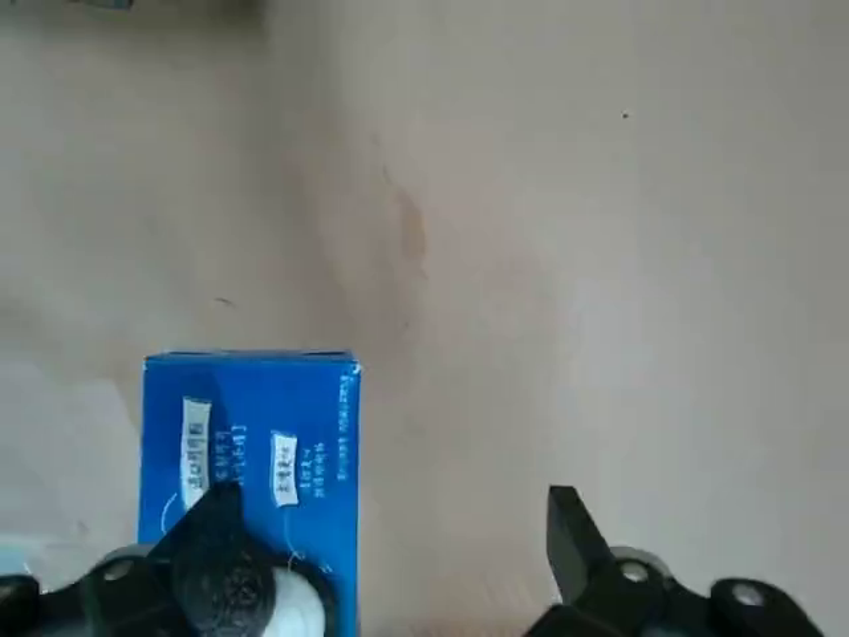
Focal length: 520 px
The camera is 17.1 in above the tabletop.
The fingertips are 12.7 in off the tabletop.
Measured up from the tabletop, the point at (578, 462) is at 0.0 in.
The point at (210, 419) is 12.1 in above the tabletop.
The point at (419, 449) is 0.0 in above the tabletop.
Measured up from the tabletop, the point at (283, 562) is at 12.9 in.
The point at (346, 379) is 11.7 in above the tabletop.
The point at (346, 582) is 12.9 in above the tabletop.
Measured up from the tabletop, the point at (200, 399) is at 12.0 in.
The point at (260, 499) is 12.5 in above the tabletop.
